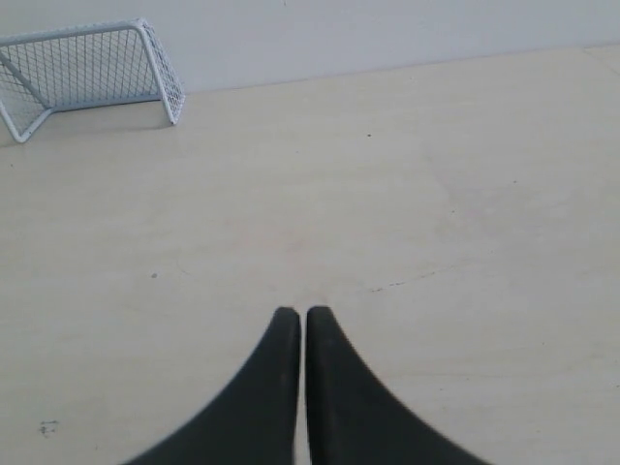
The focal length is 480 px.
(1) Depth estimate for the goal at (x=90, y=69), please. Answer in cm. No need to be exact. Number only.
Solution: 62
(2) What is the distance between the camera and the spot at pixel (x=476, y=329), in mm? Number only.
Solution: 310
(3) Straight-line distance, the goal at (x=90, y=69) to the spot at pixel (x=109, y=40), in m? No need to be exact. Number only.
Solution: 0.05
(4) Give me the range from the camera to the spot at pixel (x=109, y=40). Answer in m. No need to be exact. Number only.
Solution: 0.59
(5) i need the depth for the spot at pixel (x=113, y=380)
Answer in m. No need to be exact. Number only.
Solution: 0.31
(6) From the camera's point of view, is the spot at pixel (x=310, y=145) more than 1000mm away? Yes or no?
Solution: no
